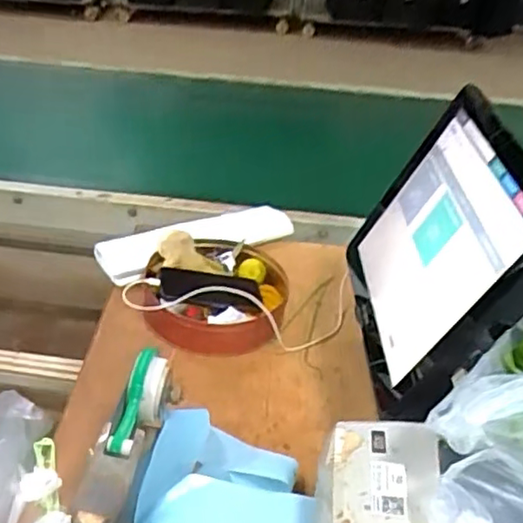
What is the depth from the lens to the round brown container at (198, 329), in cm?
95.2
